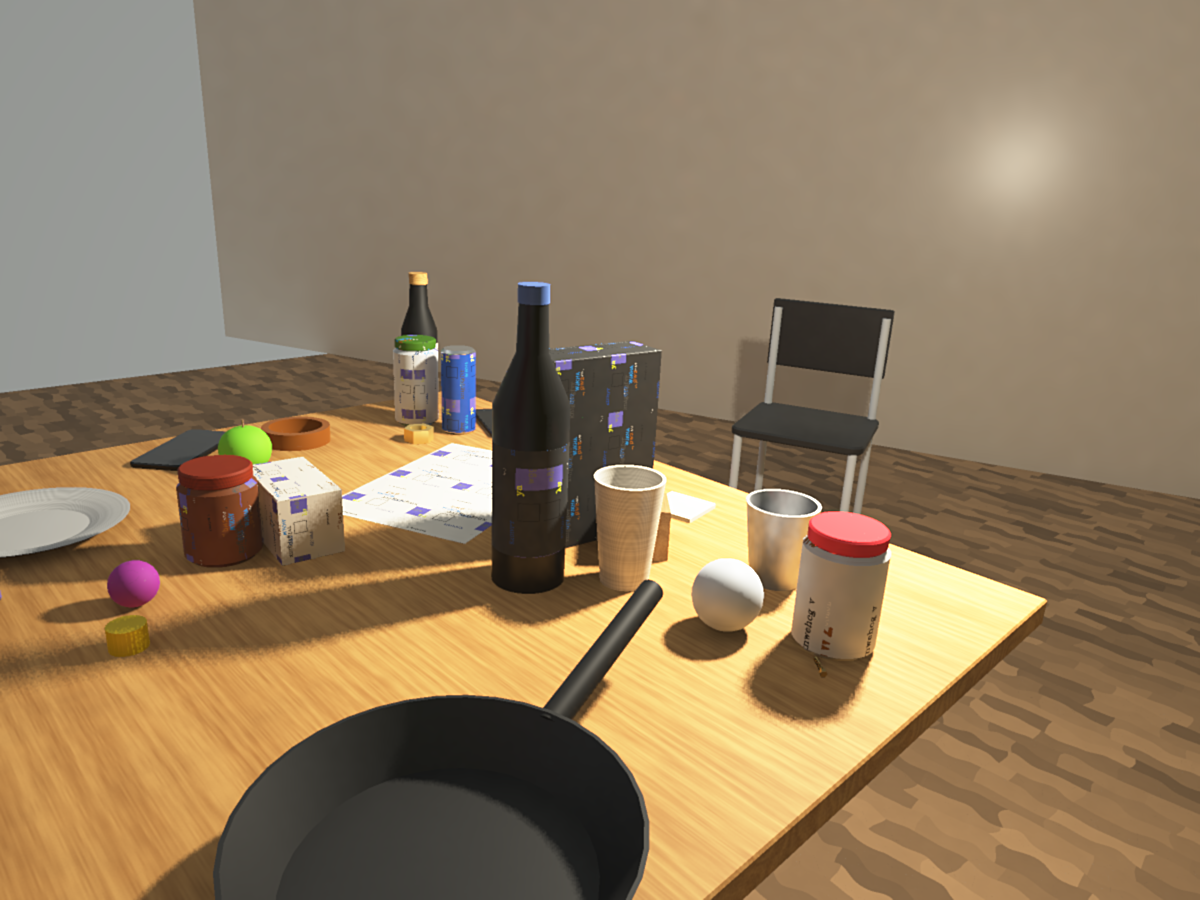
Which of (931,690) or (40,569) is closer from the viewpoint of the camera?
(931,690)

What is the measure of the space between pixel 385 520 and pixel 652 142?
149.43 inches

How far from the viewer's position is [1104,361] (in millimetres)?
3728

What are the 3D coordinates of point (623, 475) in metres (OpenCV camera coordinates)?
(0.024, 0.027, 0.868)

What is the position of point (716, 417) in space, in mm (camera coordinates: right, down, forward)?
(643, -179, 4600)

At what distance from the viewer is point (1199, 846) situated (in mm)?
1710

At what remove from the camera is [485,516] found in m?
1.011

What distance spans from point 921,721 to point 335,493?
602 millimetres

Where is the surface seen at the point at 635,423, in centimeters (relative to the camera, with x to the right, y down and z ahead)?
(4.0, -3.0, 94.5)

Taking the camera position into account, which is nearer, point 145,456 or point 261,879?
point 261,879

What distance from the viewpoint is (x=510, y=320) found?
197.02 inches

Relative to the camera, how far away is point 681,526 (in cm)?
101.0

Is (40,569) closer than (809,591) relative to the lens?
No

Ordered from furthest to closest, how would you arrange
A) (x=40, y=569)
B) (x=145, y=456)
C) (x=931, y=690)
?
(x=145, y=456) > (x=40, y=569) > (x=931, y=690)

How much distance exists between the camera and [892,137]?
3.856 m

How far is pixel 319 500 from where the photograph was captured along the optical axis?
86.9 centimetres

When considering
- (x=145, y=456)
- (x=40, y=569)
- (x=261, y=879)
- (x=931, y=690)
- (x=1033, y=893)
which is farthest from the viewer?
(x=1033, y=893)

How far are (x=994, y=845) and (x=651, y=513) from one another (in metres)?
1.361

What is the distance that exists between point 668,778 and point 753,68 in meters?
4.087

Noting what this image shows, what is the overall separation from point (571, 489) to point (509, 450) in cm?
14.5

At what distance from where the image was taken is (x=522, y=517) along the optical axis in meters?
0.806

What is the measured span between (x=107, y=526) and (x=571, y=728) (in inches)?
24.45

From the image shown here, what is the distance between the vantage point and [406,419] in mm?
1335
